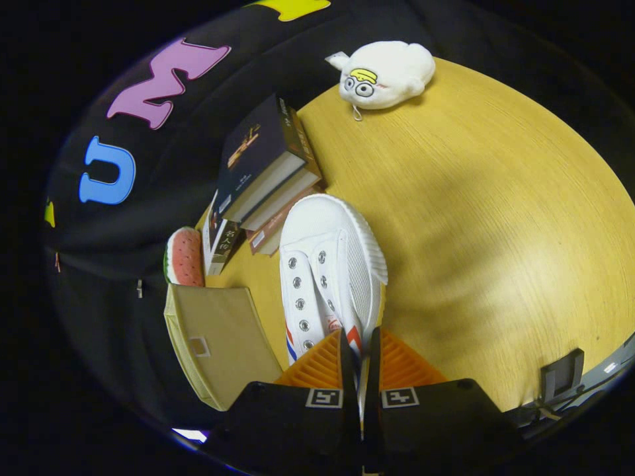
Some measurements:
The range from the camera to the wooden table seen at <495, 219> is 0.169 m.
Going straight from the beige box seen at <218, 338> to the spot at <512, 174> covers 0.505 m.
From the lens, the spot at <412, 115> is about 0.271 m away.
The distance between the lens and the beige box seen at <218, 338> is 0.311 m.
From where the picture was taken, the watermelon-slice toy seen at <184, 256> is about 0.630 m away.
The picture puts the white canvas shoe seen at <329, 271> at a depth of 0.151 m.
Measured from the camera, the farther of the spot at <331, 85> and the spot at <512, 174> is the spot at <331, 85>.
